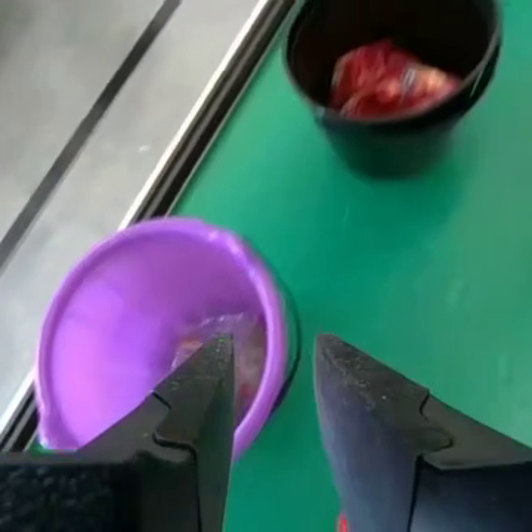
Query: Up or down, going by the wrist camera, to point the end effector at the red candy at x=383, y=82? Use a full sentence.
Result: It has to go up to point at the red candy at x=383, y=82.
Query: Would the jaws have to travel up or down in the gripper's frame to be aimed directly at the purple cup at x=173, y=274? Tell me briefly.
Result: Shift down.
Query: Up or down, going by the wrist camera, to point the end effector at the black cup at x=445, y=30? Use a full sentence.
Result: It has to go up to point at the black cup at x=445, y=30.
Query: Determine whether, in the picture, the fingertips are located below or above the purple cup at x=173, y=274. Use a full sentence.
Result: The fingertips appear below the purple cup at x=173, y=274 in the picture.
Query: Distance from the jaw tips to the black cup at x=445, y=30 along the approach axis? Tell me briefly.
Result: Around 32.0 cm to go.
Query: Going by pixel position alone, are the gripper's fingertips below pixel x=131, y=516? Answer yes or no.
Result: No.
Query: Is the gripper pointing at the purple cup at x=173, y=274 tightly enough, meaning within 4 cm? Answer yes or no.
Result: no
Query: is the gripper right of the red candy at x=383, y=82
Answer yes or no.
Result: no
